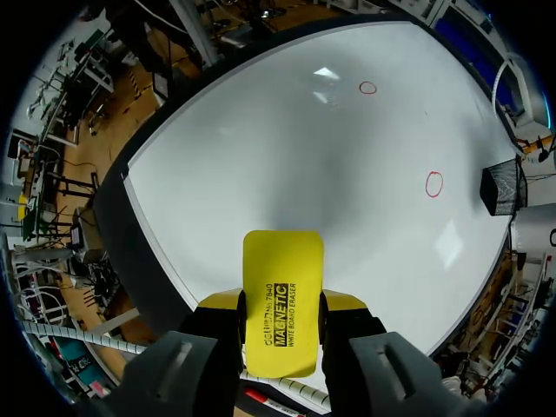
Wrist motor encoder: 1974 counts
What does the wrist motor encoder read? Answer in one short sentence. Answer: The wrist motor encoder reads 1974 counts.
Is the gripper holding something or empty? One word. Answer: Holding
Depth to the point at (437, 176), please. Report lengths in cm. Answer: I'd say 18.7 cm.
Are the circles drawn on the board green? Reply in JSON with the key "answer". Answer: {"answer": "no"}
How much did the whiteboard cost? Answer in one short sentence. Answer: I can't tell the whiteboard's cost from the photo.
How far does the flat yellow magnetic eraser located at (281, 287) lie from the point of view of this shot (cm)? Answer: Roughly 9.6 cm from the viewpoint.
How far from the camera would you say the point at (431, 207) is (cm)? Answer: Approximately 18.6 cm.
